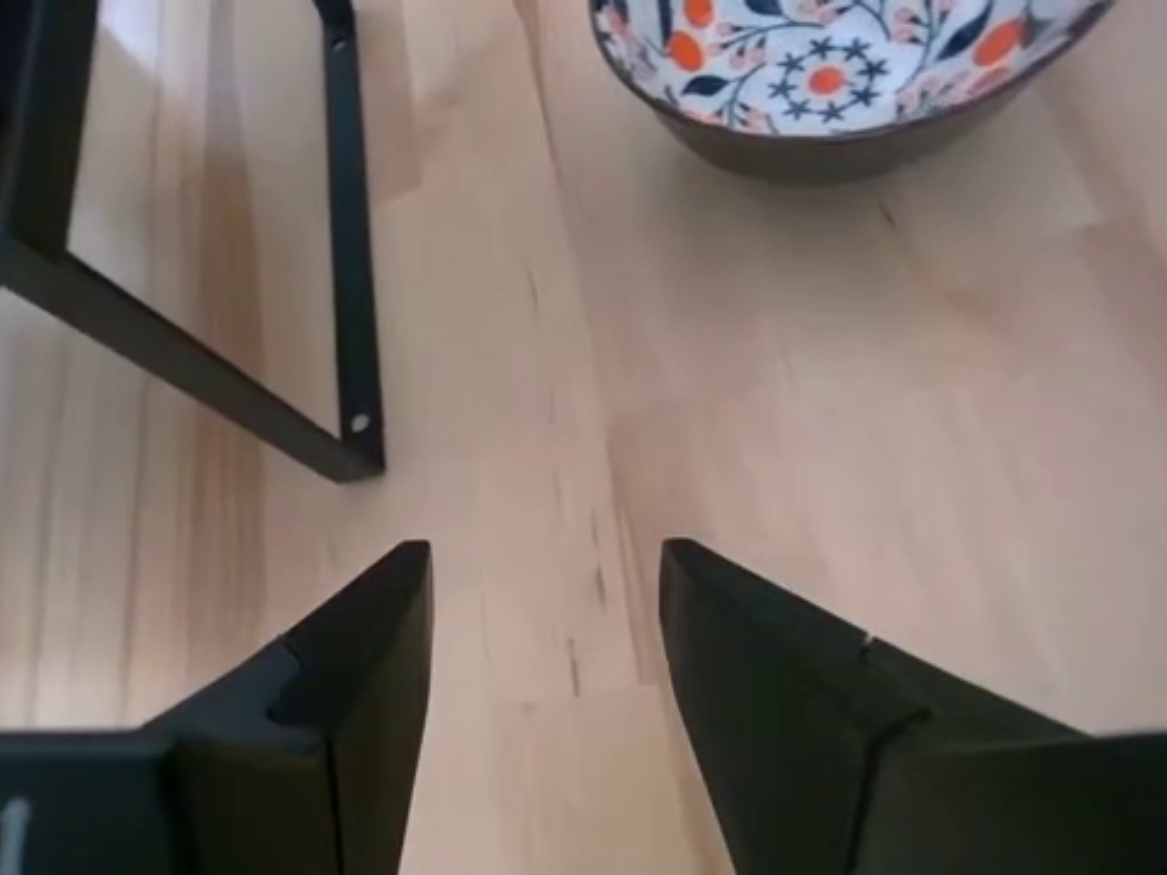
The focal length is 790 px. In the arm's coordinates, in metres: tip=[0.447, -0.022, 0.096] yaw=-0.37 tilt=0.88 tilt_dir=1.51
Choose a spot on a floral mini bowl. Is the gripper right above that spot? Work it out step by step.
Floral mini bowl: pixel (810, 88)
Going straight down, the gripper lands at: (661, 695)
Error right in the picture: about 0.063 m
Error up in the picture: about 0.163 m
Picture right, in the arm's axes = (cos(yaw), sin(yaw)) = (cos(-0.37), sin(-0.37)) = (0.932, -0.362)
Picture up, in the arm's axes = (-sin(yaw), cos(yaw)) = (0.362, 0.932)
Move = error right * picture right + error up * picture up = 0.063 * (0.932, -0.362) + 0.163 * (0.362, 0.932) = (0.118, 0.129) m
New position = tip + move = (0.447, -0.022) + (0.118, 0.129) = (0.565, 0.107) m
Length of the move = sqrt(0.118^2 + 0.129^2) = 0.175 m
Lined up (within 0.02 m)? 0.175 >= 0.02, so no
